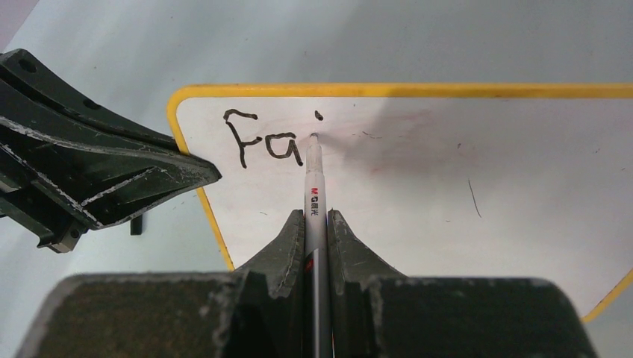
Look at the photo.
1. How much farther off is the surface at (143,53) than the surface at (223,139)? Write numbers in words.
Two hundred sixteen millimetres
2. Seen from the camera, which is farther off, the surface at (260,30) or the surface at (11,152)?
The surface at (260,30)
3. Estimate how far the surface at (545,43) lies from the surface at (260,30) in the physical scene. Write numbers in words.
Three hundred fifteen millimetres
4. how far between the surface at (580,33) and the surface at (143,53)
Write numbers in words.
Four hundred ninety-nine millimetres
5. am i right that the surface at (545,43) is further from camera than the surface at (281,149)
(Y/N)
Y
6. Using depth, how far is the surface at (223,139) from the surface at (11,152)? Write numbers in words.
One hundred three millimetres
